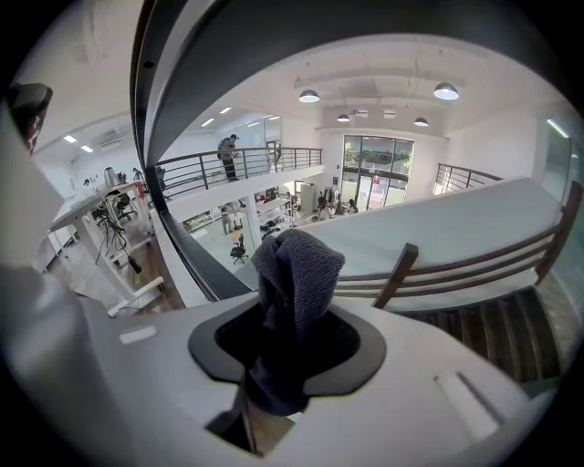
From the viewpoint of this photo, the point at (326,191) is 753 centimeters away.
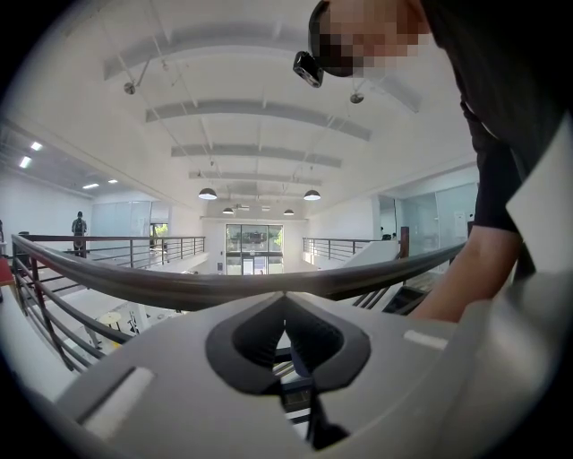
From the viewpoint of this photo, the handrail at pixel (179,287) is 22 centimeters away.
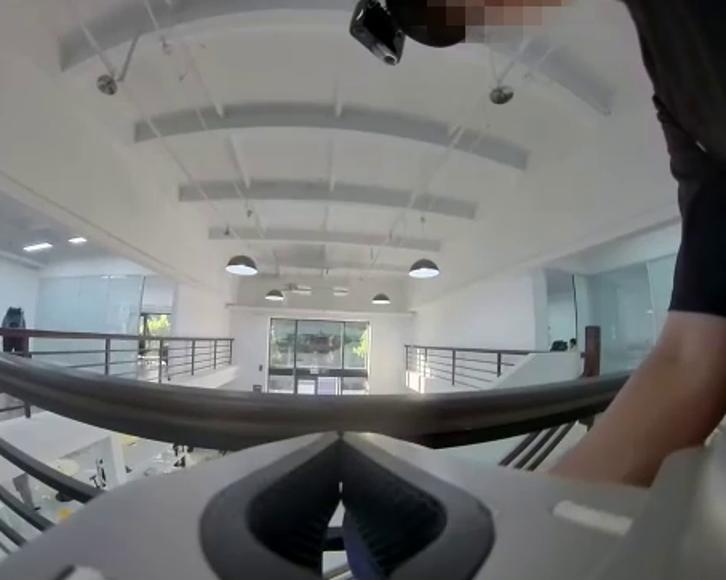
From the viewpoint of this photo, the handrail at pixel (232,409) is 24 centimeters away.
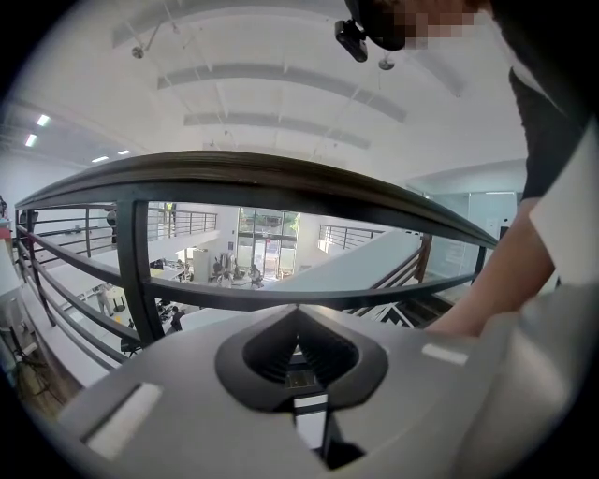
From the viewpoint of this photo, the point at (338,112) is 258 centimeters away.
